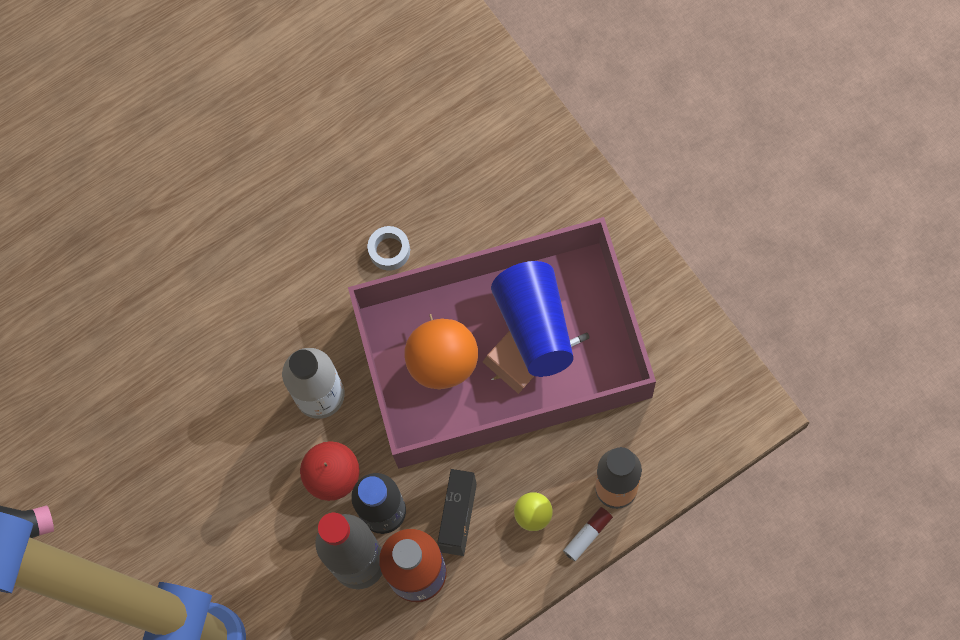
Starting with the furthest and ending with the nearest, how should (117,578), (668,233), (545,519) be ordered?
1. (668,233)
2. (545,519)
3. (117,578)

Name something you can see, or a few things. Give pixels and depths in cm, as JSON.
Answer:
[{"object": "bottle", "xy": [618, 478], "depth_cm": 181.8}]

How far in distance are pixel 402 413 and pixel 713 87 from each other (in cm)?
133.5

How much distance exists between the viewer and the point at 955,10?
311.6 centimetres

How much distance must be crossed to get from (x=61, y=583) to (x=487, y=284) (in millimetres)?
679

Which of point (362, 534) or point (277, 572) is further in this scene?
point (277, 572)

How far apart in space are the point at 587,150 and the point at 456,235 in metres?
0.19

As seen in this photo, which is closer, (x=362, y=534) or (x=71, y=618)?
(x=362, y=534)

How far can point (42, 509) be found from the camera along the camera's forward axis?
1.90 metres

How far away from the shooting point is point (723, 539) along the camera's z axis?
2863 mm

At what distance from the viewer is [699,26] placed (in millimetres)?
3129

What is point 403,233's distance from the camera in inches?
79.51

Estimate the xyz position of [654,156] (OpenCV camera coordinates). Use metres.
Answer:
(0.309, -0.289, 3.061)

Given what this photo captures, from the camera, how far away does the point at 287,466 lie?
77.40 inches

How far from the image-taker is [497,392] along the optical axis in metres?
1.98

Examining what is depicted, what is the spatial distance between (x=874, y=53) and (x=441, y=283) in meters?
1.40

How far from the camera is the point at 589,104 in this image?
10.152 feet

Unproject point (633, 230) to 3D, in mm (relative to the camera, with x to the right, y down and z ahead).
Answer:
(180, -105, 2029)
